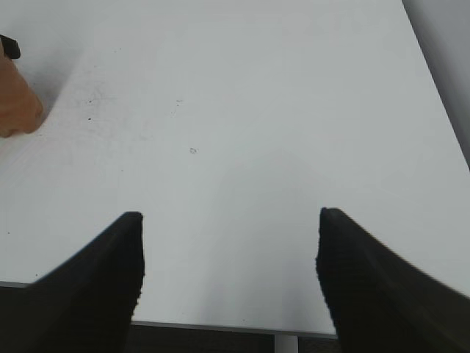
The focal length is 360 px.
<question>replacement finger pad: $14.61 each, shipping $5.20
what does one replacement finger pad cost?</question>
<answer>$14.61</answer>
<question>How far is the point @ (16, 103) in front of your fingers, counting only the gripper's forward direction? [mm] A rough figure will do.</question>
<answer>about 283 mm</answer>
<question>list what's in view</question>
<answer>A white flat surface, a brown object cut off at the left edge, and two dark gripper fingers at the bottom.</answer>
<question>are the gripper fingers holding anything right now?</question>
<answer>No, there's nothing between the fingers.</answer>
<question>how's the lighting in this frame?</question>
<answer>fairly even, slightly dim and grey</answer>
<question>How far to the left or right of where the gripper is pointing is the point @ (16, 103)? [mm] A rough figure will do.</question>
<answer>left: 224 mm</answer>
